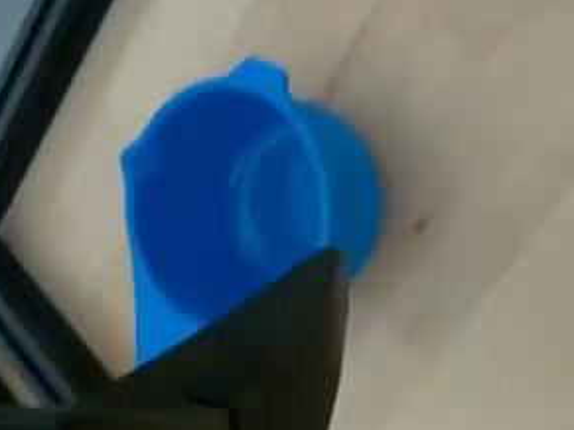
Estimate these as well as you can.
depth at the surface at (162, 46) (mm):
283
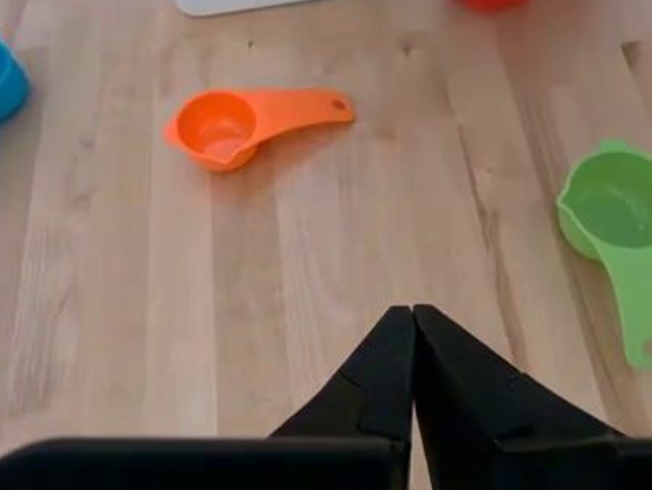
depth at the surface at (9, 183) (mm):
430
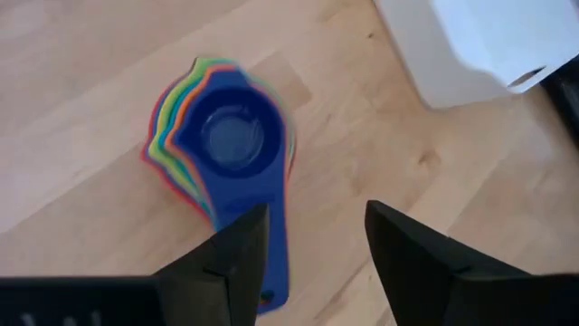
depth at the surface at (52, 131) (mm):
183
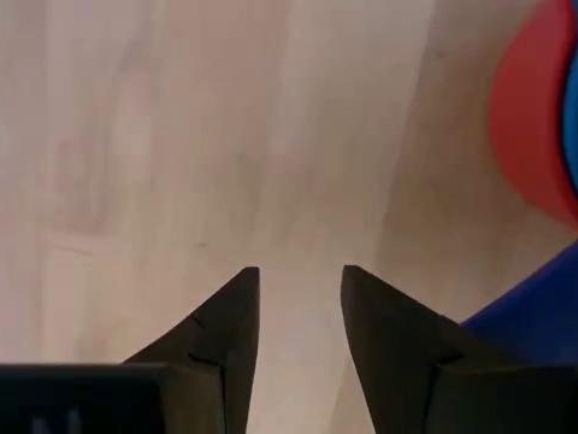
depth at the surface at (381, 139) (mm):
139
